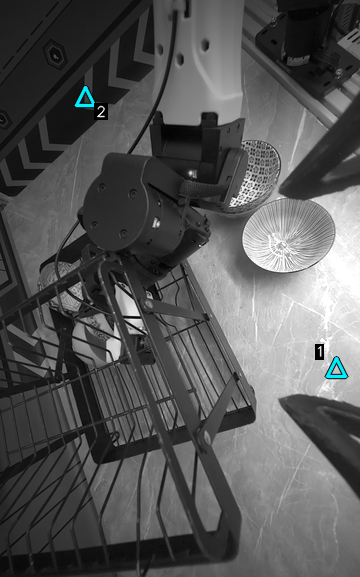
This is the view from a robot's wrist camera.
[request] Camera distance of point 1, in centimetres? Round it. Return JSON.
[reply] {"estimate_cm": 31}
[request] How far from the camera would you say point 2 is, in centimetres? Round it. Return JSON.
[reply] {"estimate_cm": 54}
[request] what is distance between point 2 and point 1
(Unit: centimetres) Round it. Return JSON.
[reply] {"estimate_cm": 82}
